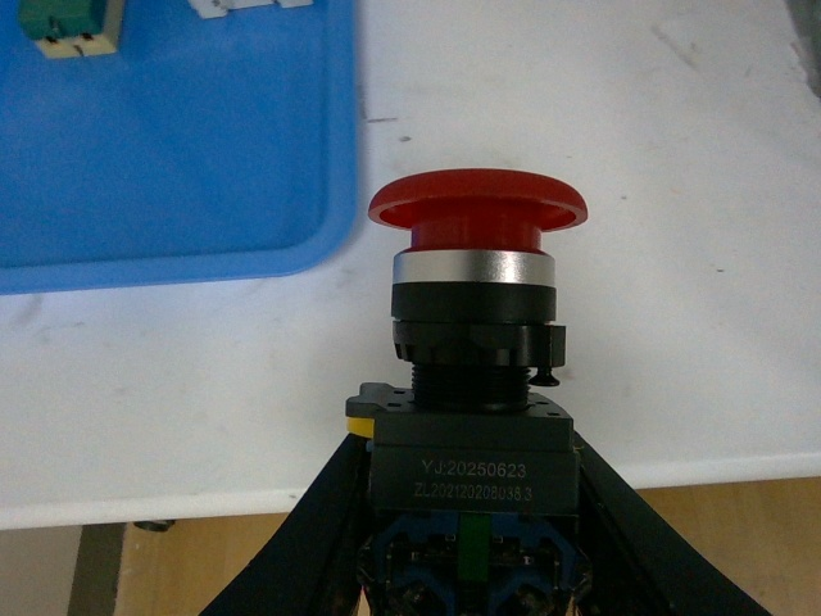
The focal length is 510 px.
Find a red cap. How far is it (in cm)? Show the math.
Position in the image: (452, 208)
Edges: (370, 208), (586, 210)
Apparent size = sqrt((586 - 370)^2 + (210 - 208)^2) = 216 px
Actual size ≈ 3.5 cm
Distance = focal length * actual size / apparent size = 510 * 3.5 / 216 = 8.3 cm
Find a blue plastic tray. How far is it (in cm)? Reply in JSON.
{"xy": [254, 116], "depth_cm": 30.1}
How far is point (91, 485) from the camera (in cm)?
23.6
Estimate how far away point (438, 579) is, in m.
0.075
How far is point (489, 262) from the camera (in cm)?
7.9
